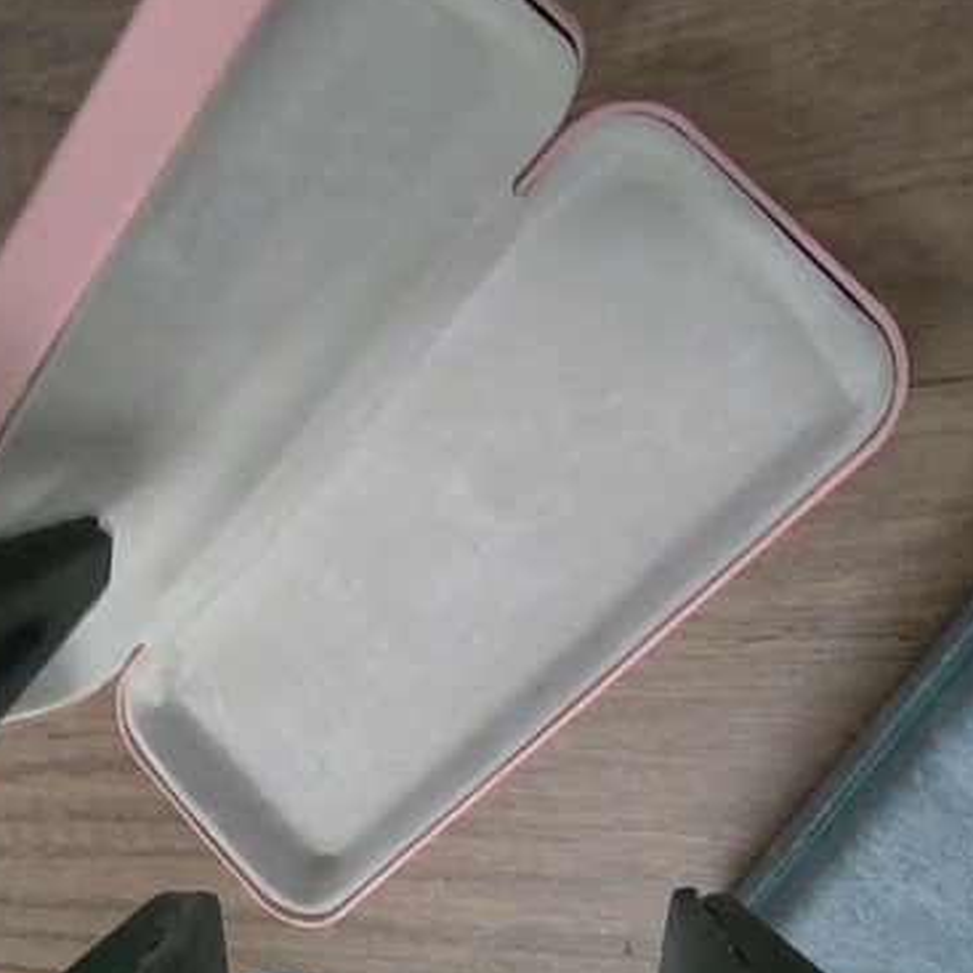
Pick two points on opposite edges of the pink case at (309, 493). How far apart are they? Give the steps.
Actual size ≈ 16.0 cm
Opposite edges: (128, 742), (584, 118)
Size in the image = √((584 - 128)² + (742 - 118)²) = 773 px
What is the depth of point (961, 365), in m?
0.159
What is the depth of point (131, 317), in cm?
13.2
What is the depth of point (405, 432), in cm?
19.9
